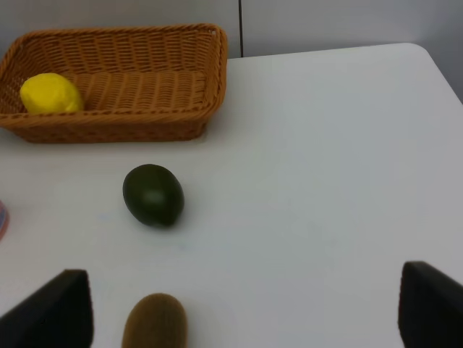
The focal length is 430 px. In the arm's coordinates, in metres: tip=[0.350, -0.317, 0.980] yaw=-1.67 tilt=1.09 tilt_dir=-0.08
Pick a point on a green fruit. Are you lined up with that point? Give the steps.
Green fruit: at (153, 194)
Spot straight below the gripper: below the picture
Gap right in the picture ≈ -0.089 m
Gap up in the picture ≈ 0.210 m
Picture right, in the arm's axes = (cos(yaw), sin(yaw)) = (cos(-1.67), sin(-1.67)) = (-0.099, -0.995)
Picture up, in the arm's axes = (-sin(yaw), cos(yaw)) = (0.995, -0.099)
Move = gap right * picture right + gap up * picture up = -0.089 * (-0.099, -0.995) + 0.210 * (0.995, -0.099) = (0.218, 0.068) m
New position = tip + move = (0.350, -0.317) + (0.218, 0.068) = (0.568, -0.249) m
Distance to move = sqrt(0.218^2 + 0.068^2) = 0.228 m
Lined up (within 0.02 m)? 0.228 >= 0.02, so no
